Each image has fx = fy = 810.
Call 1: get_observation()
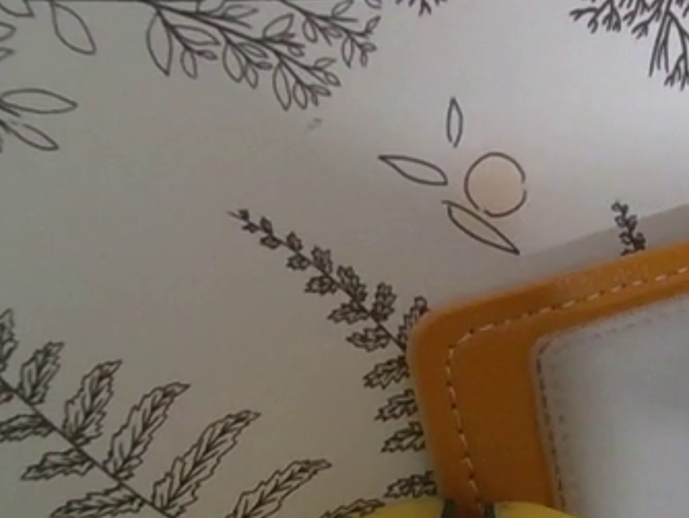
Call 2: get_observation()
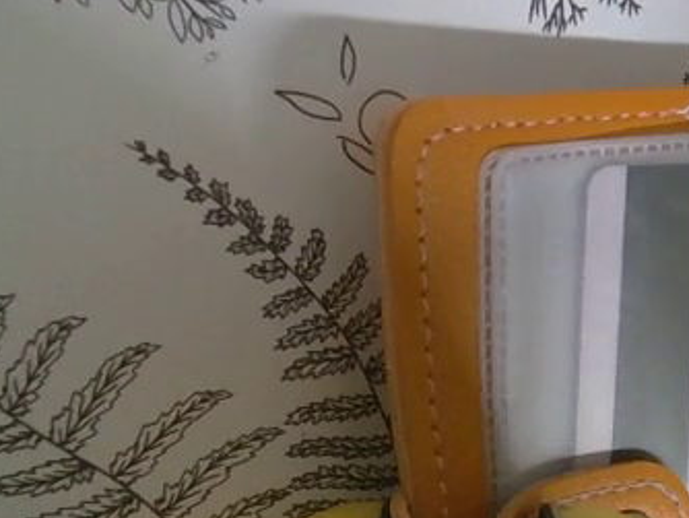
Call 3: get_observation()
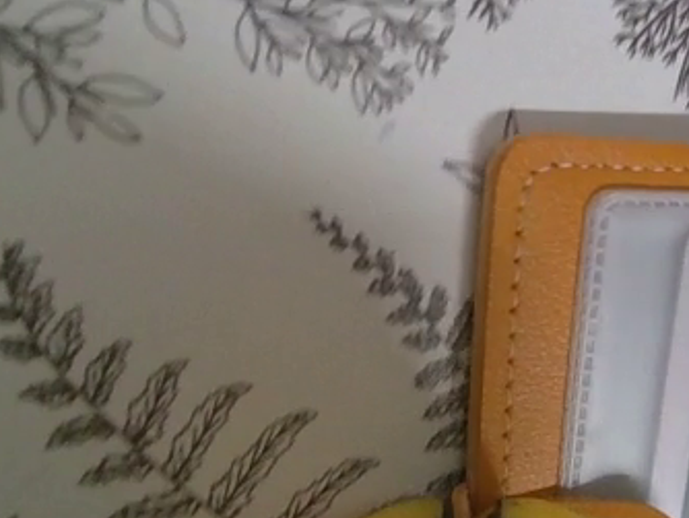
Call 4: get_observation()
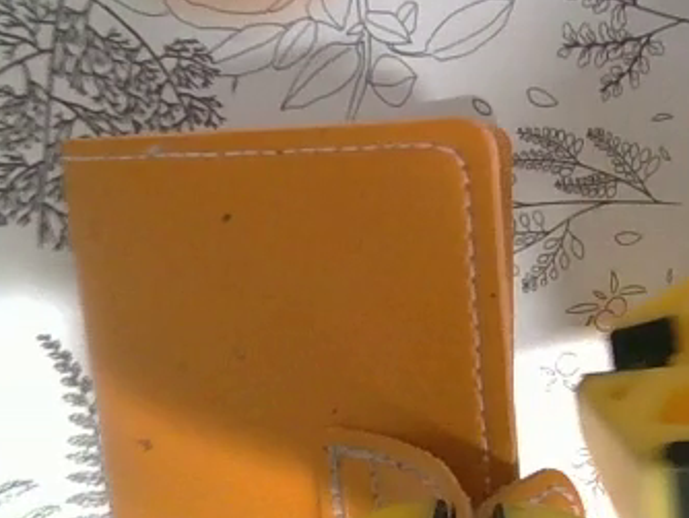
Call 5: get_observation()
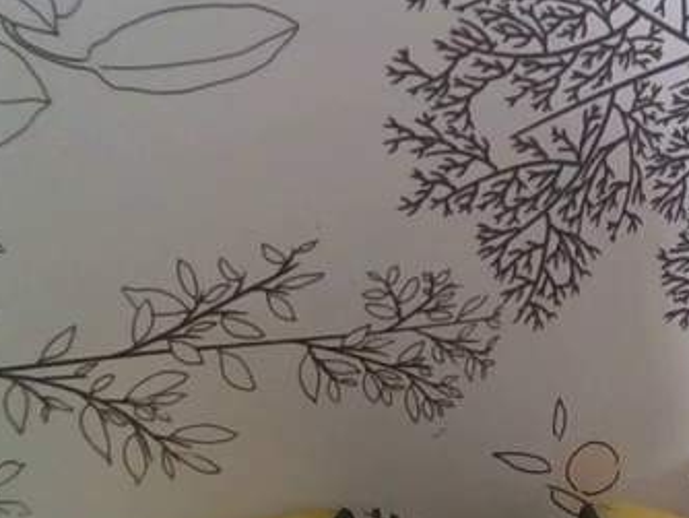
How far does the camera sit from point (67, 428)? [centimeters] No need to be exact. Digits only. 9
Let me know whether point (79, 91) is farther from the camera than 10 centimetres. No.
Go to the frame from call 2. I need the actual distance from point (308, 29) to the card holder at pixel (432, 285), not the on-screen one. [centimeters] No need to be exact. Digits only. 3
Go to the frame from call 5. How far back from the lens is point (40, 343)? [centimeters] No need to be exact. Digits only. 9
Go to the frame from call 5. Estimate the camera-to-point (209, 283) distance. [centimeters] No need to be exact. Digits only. 9
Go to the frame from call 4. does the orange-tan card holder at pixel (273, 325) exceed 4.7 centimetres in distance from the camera Yes.
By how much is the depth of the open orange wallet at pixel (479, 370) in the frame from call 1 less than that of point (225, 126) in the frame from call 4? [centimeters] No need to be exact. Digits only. 6
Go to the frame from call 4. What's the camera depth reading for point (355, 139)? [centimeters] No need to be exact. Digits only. 10
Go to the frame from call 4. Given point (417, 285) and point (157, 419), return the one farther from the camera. point (157, 419)
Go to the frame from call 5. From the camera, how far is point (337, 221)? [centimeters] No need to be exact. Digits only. 9
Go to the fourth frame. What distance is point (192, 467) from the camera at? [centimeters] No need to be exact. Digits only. 13
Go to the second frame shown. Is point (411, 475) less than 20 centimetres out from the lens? Yes.
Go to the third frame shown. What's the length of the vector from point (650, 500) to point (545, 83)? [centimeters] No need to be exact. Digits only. 5
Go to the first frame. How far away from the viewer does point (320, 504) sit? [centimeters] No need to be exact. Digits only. 9
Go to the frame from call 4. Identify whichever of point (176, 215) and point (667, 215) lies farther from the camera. point (667, 215)
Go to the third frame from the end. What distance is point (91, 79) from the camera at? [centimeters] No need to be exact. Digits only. 8
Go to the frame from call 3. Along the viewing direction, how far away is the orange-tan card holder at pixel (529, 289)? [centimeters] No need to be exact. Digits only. 9
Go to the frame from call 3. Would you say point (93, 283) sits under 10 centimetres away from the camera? Yes.
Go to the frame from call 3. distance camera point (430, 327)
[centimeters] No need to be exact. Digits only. 9
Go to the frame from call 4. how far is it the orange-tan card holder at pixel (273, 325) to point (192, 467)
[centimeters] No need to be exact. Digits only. 3
